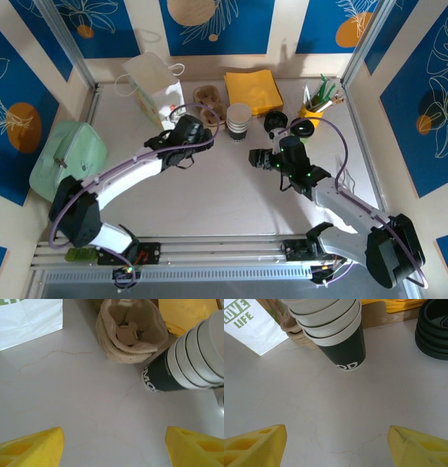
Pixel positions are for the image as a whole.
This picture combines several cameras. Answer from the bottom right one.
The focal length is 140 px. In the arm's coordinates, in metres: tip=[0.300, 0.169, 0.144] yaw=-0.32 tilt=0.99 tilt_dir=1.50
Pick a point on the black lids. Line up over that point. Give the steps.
Black lids: at (434, 330)
Where the gripper would land: (367, 444)
Error right in the picture ≈ 0.107 m
Error up in the picture ≈ 0.127 m
Picture right, in the arm's axes = (cos(yaw), sin(yaw)) = (cos(-0.32), sin(-0.32)) = (0.949, -0.315)
Picture up, in the arm's axes = (-sin(yaw), cos(yaw)) = (0.315, 0.949)
Move = error right × picture right + error up × picture up = 0.107 × (0.949, -0.315) + 0.127 × (0.315, 0.949) = (0.142, 0.087) m
Target = tip + move = (0.300, 0.169) + (0.142, 0.087) = (0.442, 0.256) m
Distance to move = √(0.142² + 0.087²) = 0.167 m
Lined up to begin with (within 0.02 m)? 0.167 ≥ 0.02, so no
